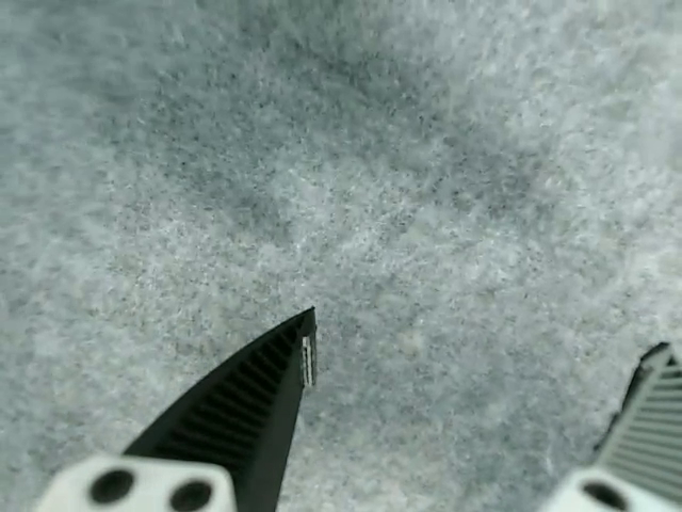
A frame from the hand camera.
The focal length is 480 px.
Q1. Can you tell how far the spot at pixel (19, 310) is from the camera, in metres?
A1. 0.145m

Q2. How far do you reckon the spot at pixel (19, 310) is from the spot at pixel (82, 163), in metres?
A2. 0.050m

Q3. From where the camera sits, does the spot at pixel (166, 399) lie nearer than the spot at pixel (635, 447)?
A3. no

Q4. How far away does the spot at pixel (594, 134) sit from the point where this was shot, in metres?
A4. 0.133m

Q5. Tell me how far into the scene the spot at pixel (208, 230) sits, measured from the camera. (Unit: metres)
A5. 0.139m

